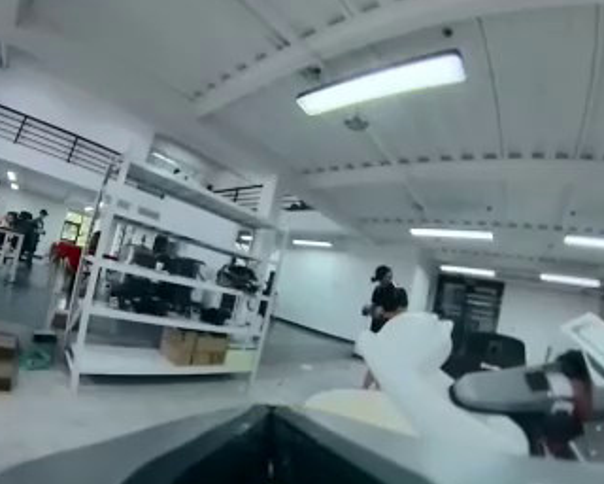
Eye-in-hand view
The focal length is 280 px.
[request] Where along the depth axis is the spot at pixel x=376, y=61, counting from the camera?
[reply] 1.80 meters.
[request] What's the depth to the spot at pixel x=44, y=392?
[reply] 1.21 meters.
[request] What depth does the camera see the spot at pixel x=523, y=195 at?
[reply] 2.93 meters.
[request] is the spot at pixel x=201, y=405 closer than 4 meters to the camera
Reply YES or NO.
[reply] YES.
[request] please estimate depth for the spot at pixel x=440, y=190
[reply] 3.38 meters.
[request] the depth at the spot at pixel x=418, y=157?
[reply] 2.89 meters.
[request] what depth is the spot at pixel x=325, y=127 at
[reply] 2.72 meters.
